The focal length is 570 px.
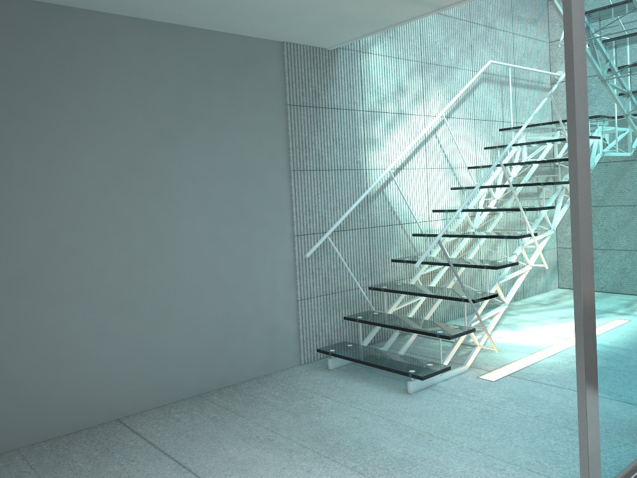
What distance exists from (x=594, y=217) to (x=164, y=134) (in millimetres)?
2103

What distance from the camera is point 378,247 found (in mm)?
4004

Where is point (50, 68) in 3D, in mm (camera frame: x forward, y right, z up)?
(2600, -1236, 787)

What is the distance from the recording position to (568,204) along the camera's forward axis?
403 centimetres

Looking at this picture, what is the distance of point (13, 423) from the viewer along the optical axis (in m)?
2.55

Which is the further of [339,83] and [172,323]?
[339,83]

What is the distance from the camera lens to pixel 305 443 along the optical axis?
8.07ft

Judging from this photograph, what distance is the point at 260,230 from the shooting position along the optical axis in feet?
11.1

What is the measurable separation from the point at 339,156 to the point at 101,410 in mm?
2059

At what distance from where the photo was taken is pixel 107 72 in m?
2.77

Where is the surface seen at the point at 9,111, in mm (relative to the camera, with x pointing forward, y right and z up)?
(2498, -1365, 564)

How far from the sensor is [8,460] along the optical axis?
246cm

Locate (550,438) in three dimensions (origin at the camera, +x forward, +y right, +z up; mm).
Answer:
(2370, 957, -821)

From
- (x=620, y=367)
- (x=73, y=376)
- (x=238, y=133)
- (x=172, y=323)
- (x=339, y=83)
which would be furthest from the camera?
(x=339, y=83)

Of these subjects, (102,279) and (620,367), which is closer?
(620,367)

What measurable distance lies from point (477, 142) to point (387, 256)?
1.43 metres

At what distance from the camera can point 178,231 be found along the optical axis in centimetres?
304

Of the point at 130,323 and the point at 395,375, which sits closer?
the point at 130,323

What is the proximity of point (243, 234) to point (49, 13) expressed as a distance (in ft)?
4.84

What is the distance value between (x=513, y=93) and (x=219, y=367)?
362 centimetres

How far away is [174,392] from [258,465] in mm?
935

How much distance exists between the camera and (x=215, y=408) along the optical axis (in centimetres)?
293

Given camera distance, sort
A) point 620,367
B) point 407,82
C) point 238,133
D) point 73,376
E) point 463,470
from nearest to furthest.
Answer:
point 620,367
point 463,470
point 73,376
point 238,133
point 407,82
